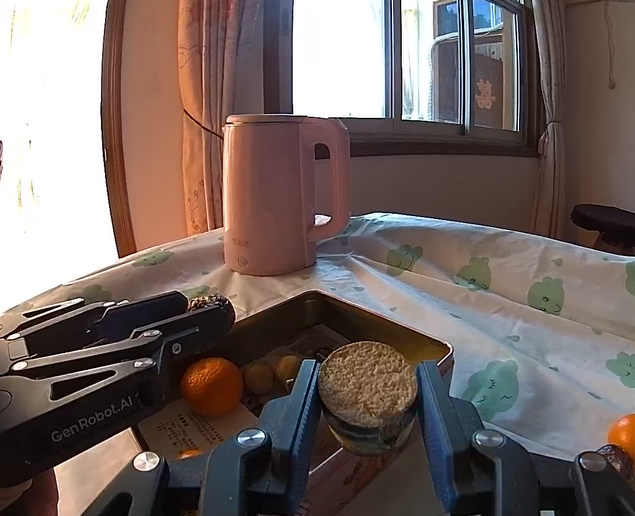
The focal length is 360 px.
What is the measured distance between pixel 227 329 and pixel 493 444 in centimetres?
14.1

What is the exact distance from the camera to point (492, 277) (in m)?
0.379

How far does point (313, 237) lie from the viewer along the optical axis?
487mm

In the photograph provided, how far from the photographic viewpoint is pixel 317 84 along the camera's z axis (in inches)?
50.92

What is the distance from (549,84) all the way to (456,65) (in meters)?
0.692

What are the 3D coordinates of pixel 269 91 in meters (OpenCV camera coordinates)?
(-0.180, -0.572, 1.125)

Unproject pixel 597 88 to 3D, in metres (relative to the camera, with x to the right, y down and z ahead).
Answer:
(1.820, -1.201, 1.629)

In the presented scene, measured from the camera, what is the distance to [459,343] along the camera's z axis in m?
0.292

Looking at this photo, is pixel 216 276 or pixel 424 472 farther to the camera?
pixel 216 276

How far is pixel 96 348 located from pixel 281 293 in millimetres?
308

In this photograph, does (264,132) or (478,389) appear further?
(264,132)

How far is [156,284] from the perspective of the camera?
0.455 metres

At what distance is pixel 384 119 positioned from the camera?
1.432 m

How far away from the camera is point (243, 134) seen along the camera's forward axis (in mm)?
431

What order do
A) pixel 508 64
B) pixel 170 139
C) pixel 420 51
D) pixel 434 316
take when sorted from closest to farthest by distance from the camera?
pixel 434 316, pixel 170 139, pixel 420 51, pixel 508 64

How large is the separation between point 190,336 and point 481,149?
188.0cm

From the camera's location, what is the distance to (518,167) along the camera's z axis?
1.862 m
